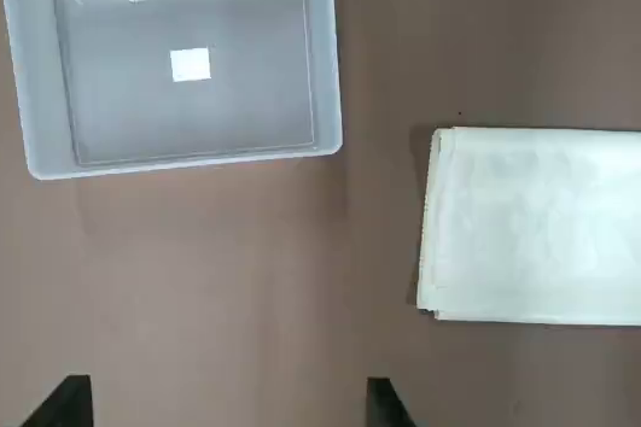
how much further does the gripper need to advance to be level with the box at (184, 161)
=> 0.350 meters.
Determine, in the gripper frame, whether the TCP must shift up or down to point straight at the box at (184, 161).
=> Up.
